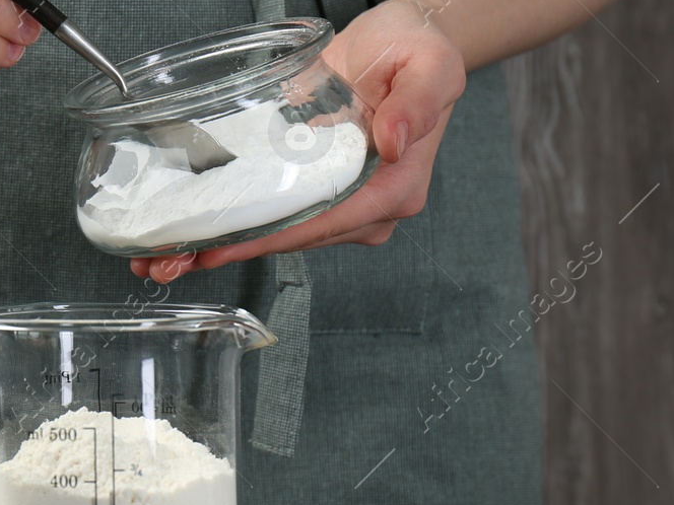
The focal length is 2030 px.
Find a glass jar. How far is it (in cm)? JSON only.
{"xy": [218, 142], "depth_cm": 81.7}
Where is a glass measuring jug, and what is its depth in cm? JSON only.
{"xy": [95, 492], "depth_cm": 76.5}
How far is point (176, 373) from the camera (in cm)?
78.3
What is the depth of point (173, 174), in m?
0.824
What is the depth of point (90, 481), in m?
0.767
